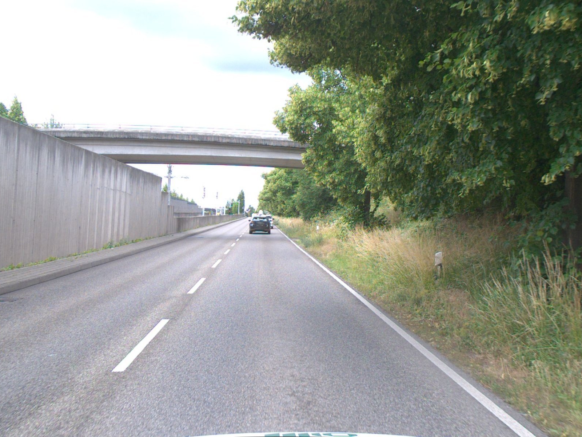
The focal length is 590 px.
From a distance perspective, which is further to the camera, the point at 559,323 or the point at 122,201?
the point at 122,201

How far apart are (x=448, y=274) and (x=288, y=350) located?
13.9ft

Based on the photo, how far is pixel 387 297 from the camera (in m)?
11.4

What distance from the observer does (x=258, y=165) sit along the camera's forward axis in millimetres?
41953

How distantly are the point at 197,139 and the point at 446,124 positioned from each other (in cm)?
3025

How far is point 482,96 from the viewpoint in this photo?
6704mm

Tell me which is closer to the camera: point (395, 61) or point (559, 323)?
point (559, 323)

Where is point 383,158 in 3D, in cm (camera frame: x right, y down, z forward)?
(190, -117, 1210)

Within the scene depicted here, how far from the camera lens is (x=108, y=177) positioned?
2210 centimetres

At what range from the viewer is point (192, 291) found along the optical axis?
12.1 metres

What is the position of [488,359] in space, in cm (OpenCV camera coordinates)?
(223, 152, 670)

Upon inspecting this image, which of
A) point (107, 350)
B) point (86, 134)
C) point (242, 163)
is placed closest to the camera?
point (107, 350)

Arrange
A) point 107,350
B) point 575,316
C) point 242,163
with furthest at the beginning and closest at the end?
1. point 242,163
2. point 107,350
3. point 575,316

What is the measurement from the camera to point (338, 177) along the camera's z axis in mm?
22297

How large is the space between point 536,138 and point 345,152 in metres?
14.2

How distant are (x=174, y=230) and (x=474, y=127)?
34.0m

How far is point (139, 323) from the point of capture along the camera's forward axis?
849cm

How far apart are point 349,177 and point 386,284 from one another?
34.2 ft

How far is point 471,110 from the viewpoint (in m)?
6.87

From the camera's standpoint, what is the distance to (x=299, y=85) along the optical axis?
76.4 ft

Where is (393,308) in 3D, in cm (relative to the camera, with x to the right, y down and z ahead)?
(174, 146, 1005)

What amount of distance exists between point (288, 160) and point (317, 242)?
11.2 metres

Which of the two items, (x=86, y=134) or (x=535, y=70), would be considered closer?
(x=535, y=70)
